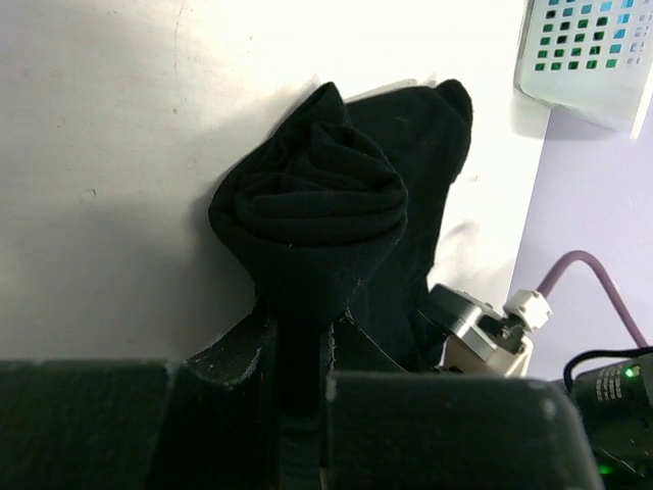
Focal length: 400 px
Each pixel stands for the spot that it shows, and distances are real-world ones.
Judging from the image, how far is the spot at pixel column 131, row 253 from the spot at pixel column 228, row 18? Round it. Don't use digits.
Answer:
Eight centimetres
Quick one: the spot at pixel column 438, row 402 or the spot at pixel column 131, row 253, which is farther out from the camera?
Answer:
The spot at pixel column 131, row 253
Between the spot at pixel column 571, row 336 and the spot at pixel column 61, row 186, what's closest to the camera?
Answer:
The spot at pixel column 61, row 186
What is the distance between the camera and the spot at pixel column 228, row 18? Round it. Don't use digits.
Answer:
Twelve centimetres
Check if the spot at pixel column 373, row 408 is closer to camera than the spot at pixel column 419, row 233. Write 1 for yes and 0 for no.
Answer:
1
